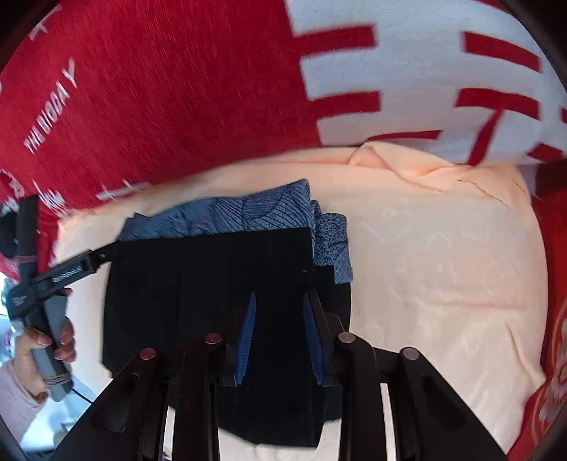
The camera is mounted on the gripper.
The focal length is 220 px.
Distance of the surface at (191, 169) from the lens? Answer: 20.7 cm.
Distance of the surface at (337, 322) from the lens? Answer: 8.4 cm.
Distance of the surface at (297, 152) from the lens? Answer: 18.2 cm.
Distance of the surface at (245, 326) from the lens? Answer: 8.7 cm.
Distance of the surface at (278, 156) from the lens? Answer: 18.9 cm.
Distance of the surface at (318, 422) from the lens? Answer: 9.9 cm.
